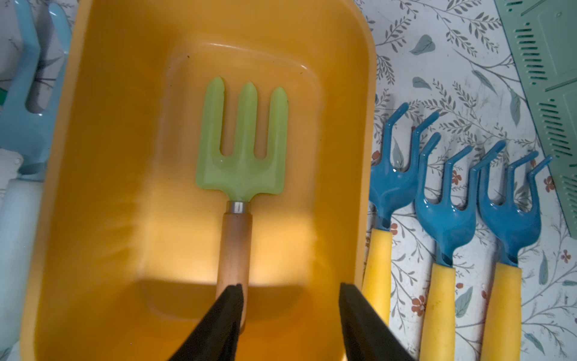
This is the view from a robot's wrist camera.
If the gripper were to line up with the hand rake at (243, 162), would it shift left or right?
Left.
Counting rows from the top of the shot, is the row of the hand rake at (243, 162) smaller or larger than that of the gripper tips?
Smaller.
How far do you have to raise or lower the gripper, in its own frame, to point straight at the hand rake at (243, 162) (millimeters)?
Up: 25 millimeters.
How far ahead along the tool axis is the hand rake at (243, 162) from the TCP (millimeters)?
~91 millimeters.
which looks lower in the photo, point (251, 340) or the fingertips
Point (251, 340).
